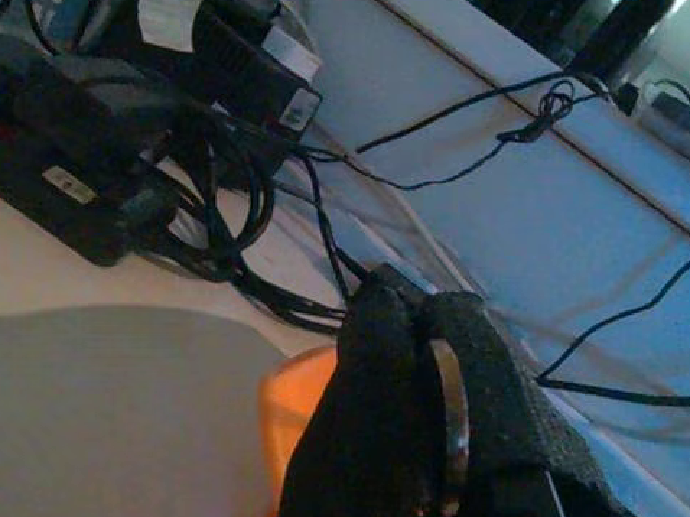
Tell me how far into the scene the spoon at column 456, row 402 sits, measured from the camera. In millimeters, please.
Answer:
64
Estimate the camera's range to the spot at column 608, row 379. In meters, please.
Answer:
0.444
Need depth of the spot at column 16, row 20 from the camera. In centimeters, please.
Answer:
46.6
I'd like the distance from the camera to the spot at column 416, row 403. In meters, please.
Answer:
0.065
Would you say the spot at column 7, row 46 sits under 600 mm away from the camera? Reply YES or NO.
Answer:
YES
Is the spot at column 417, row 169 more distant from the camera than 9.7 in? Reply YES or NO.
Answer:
YES
